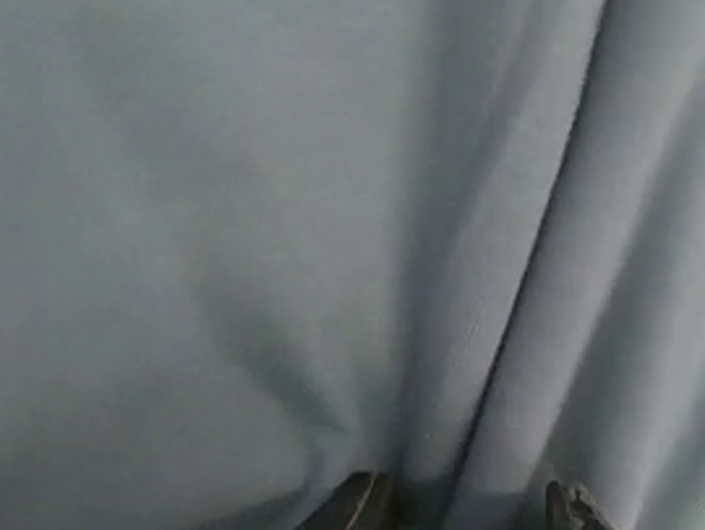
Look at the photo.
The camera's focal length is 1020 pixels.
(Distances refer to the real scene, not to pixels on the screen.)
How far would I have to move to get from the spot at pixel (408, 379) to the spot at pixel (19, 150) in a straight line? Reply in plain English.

The 3D distance between the spot at pixel (408, 379) and the spot at pixel (19, 150) comes to 6.0 cm.

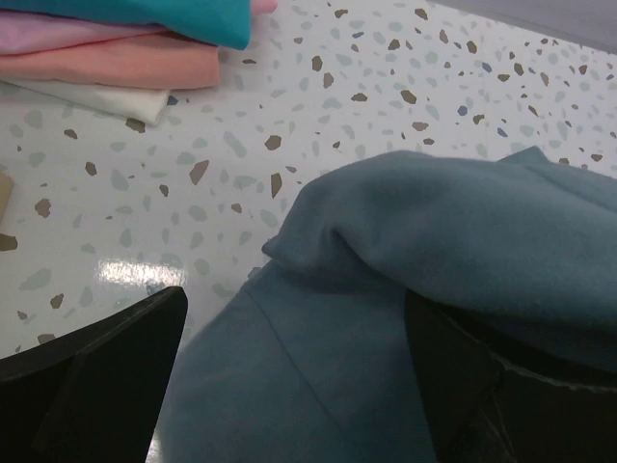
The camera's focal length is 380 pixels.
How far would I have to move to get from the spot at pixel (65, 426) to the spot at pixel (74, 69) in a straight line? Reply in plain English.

The 3D distance between the spot at pixel (65, 426) and the spot at pixel (74, 69) comes to 32.3 cm.

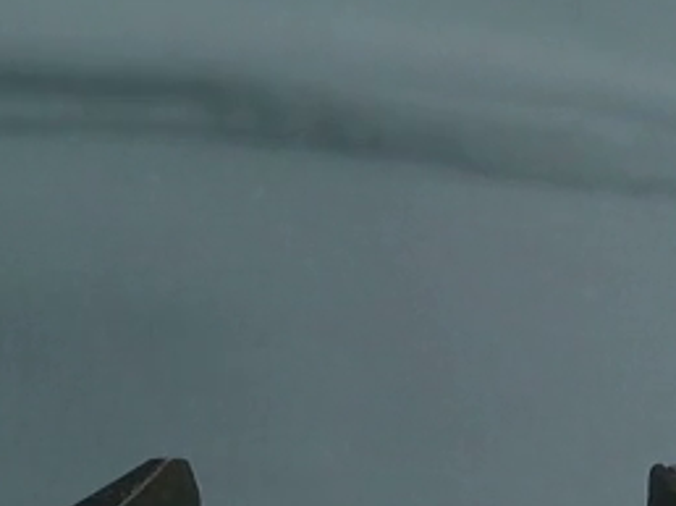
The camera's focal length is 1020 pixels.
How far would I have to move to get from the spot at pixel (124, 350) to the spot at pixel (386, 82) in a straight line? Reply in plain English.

The 3D distance between the spot at pixel (124, 350) and the spot at pixel (386, 82) comes to 11.0 cm.

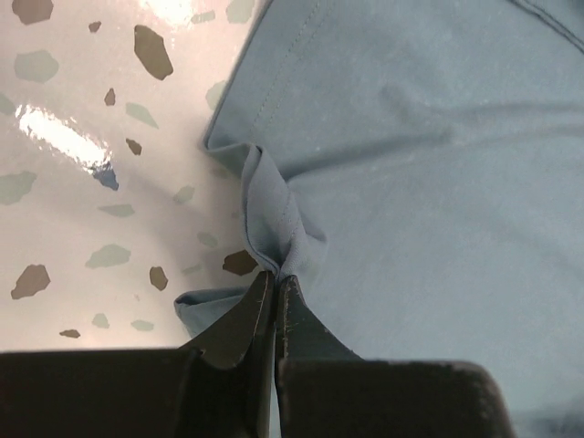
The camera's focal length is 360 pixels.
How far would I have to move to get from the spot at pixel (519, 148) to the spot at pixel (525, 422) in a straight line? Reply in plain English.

The 3D distance between the spot at pixel (519, 148) and the spot at pixel (525, 422) comes to 28.4 cm.

